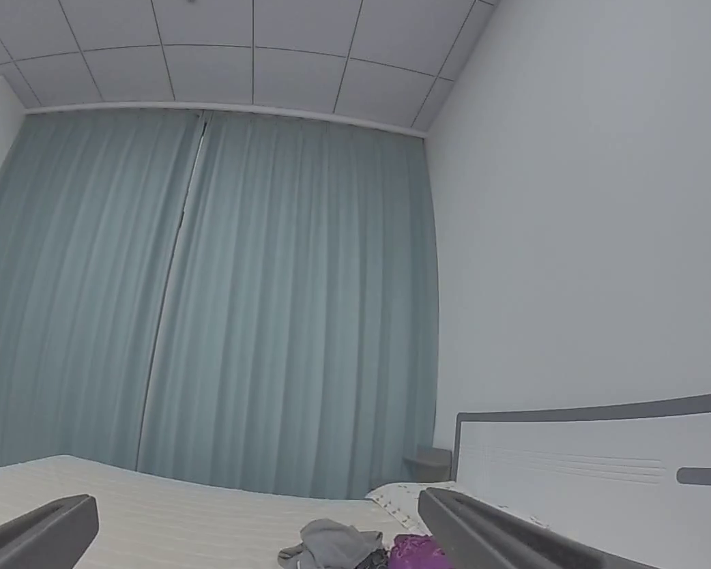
What is the direct line distance between the surface at (396, 263) and the surface at (262, 205)? Give it in feet.
3.1 feet
Could you work out the distance between the surface at (417, 51) and the surface at (210, 520)? Give it in feet.
8.8 feet
Could you work out the distance between the surface at (44, 154) and the surface at (323, 331)? Give it in feet.
8.2 feet
